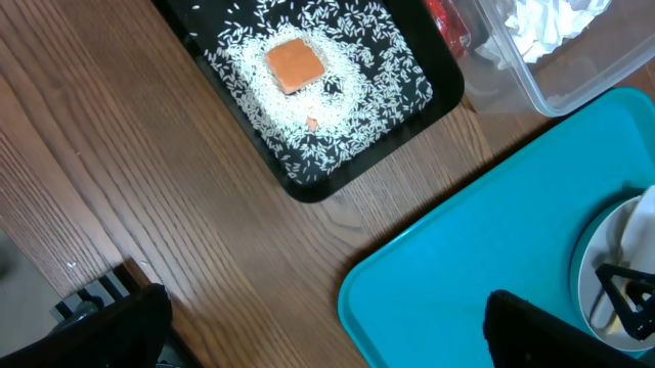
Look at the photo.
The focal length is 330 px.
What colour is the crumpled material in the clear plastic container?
White
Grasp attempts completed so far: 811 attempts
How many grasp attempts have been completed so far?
So far, 811 attempts have been completed.
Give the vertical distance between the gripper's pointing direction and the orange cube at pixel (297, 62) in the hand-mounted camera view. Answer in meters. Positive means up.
+0.042
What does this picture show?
A wooden table seen from above holds two trays, a clear plastic container and a round white dish, with dark gripper parts at the edges.
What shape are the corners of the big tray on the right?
Its corners are rounded.
